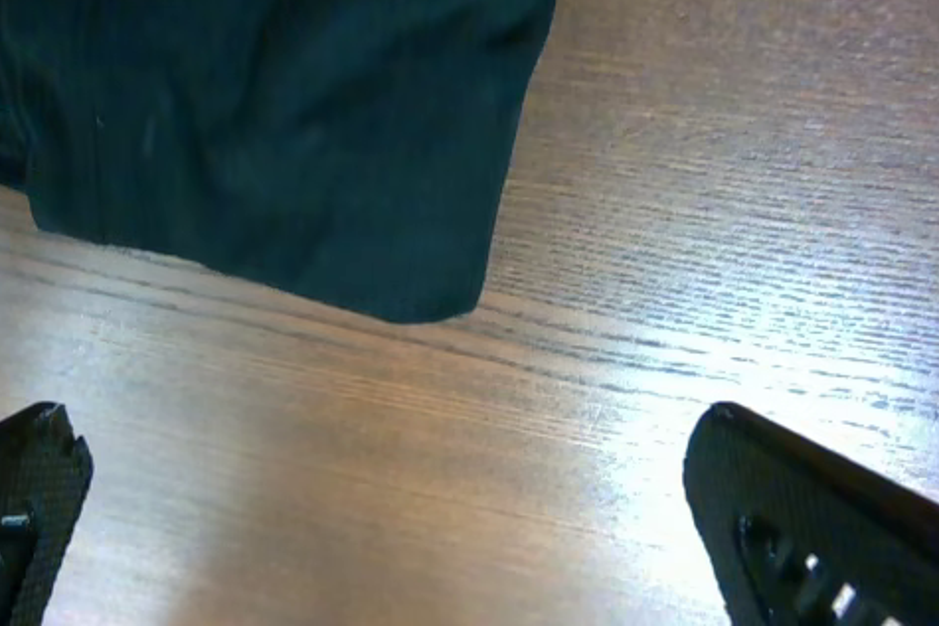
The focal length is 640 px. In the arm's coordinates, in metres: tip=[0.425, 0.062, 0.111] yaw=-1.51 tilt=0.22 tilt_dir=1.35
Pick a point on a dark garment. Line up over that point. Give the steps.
Dark garment: at (242, 81)
Where the gripper would land: (465, 246)
Error right in the image ≈ -0.068 m
Error up in the image ≈ 0.049 m
Image right, in the arm's axes = (cos(yaw), sin(yaw)) = (cos(-1.51), sin(-1.51)) = (0.061, -0.998)
Image up, in the arm's axes = (-sin(yaw), cos(yaw)) = (0.998, 0.061)
Move = error right × image right + error up × image up = -0.068 × (0.061, -0.998) + 0.049 × (0.998, 0.061) = (0.045, 0.071) m
New position = tip + move = (0.425, 0.062) + (0.045, 0.071) = (0.470, 0.133) m
Length of the move = √(0.045² + 0.071²) = 0.084 m
Lined up before moving (within 0.02 m)? 0.084 ≥ 0.02, so no
